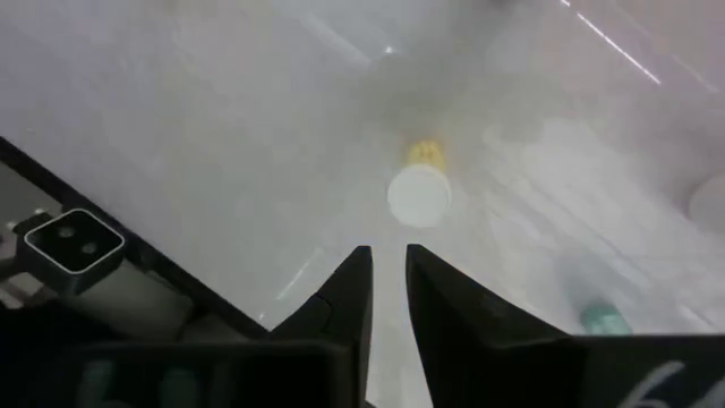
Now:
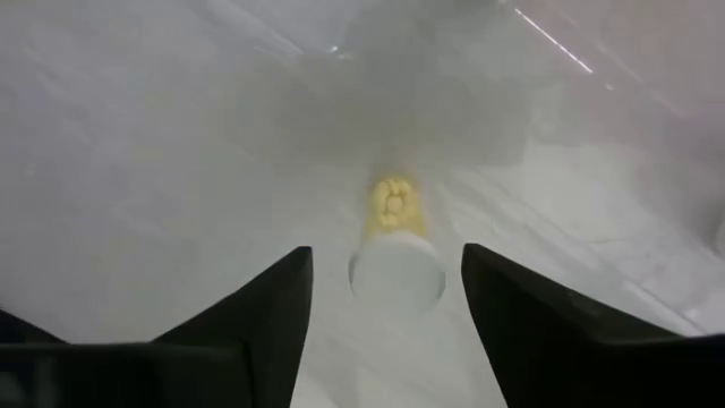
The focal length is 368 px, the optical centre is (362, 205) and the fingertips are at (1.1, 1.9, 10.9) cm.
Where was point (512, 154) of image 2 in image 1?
[526, 132]
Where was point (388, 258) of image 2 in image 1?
[417, 183]
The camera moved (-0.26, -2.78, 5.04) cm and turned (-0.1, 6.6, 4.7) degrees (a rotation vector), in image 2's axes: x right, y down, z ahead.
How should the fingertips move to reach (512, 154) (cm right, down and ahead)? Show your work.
In image 1: (526, 132)
Lens distortion: small
Without the rotation = (526, 132) rotated by (0.1, -6.6, -4.7) degrees = (471, 123)
Parallax in x = 471 - 512 = -41 px
Pixels from centre = 471 - 362 = 109 px
Depth = (focal length × move right - pixels from centre × move ahead) / parallax = (368 × (-0.26) - 109 × 5.04) / (-41) = (-95.68 - 549.36) / (-41) = -645.04 / (-41) = 15.7 cm
Right of the camera = (x - centre x) × depth / focal length = (512 - 362) × 15.7 / 368 = 6.4 cm
Down from the camera = (y - centre y) × depth / focal length = (154 - 205) × 15.7 / 368 = -2.2 cm
From the fingertips = (right, down, depth) - fingertips = (6.4, -2.2, 15.7) - (1.1, 1.9, 10.9) = (5.3, -4.1, 4.8) cm
If I closed now, would that point be between the fingertips? no
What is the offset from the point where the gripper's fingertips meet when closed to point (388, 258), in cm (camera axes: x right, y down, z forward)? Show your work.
In image 1: (417, 183)
Lens distortion: small
Without the rotation = (417, 183) rotated by (0.1, -6.6, -4.7) degrees = (372, 180)
Parallax in y = 180 - 258 = -78 px
Pixels from centre = 180 - 205 = -25 px
Depth = (focal length × move down - pixels from centre × move ahead) / parallax = (368 × (-2.78) - (-25) × 5.04) / (-78) = (-1023.04 - (-126)) / (-78) = -897.04 / (-78) = 11.5 cm
Right of the camera = (x - centre x) × depth / focal length = (388 - 362) × 11.5 / 368 = 0.8 cm
Down from the camera = (y - centre y) × depth / focal length = (258 - 205) × 11.5 / 368 = 1.7 cm
From the fingertips = (right, down, depth) - fingertips = (0.8, 1.7, 11.5) - (1.1, 1.9, 10.9) = (-0.3, -0.2, 0.6) cm
If I closed now, would that point be between the fingertips? maybe
